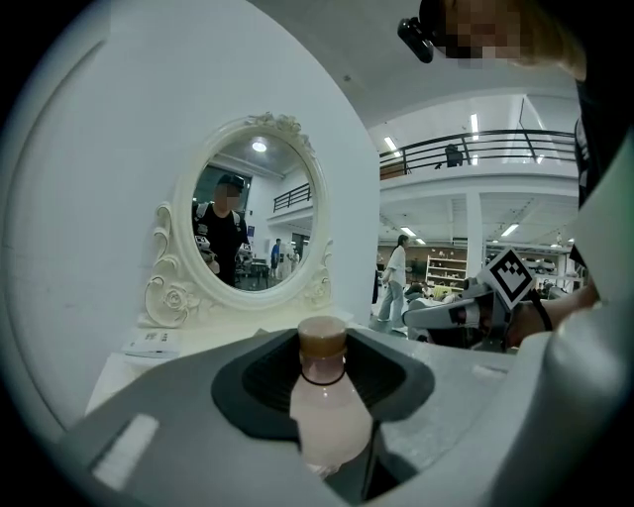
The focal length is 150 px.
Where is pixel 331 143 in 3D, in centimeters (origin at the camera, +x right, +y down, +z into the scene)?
(6.8, -57.6, 66.2)

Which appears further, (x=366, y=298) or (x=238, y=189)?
(x=366, y=298)

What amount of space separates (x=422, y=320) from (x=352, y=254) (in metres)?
0.67

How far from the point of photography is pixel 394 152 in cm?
285.0

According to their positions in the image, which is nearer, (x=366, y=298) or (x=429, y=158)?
(x=366, y=298)

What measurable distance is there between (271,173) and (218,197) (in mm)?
210

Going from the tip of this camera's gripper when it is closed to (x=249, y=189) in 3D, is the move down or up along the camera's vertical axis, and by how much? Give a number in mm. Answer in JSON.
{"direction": "up", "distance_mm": 269}

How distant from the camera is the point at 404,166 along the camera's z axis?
2.68m

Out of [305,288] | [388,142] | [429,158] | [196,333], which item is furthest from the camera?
[388,142]

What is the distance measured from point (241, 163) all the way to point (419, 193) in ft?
9.85

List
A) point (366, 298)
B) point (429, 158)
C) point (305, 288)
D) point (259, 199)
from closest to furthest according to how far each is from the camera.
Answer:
point (259, 199)
point (305, 288)
point (366, 298)
point (429, 158)

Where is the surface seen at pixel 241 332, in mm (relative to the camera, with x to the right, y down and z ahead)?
(-220, 222, 374)

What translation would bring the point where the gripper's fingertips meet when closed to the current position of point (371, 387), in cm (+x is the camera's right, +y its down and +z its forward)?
(2.1, 1.9, -4.7)

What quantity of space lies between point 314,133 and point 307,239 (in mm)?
499

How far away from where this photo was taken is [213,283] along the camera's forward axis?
352 millimetres

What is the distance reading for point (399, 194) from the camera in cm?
260.1

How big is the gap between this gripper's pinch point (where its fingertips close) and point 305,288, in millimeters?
485

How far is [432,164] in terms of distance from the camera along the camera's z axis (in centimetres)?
253.7

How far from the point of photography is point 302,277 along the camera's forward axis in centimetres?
57.0

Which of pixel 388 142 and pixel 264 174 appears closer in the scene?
pixel 264 174

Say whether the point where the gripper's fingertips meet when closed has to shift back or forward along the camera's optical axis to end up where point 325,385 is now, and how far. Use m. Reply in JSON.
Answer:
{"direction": "back", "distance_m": 0.025}

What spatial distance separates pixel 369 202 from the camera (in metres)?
0.99

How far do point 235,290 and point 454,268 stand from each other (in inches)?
292.48

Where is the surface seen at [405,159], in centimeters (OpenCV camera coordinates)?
(189.1, -206.3, 265.1)

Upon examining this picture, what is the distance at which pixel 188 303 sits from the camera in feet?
1.02

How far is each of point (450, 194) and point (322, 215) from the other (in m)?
2.82

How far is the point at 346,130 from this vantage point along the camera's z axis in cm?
76.5
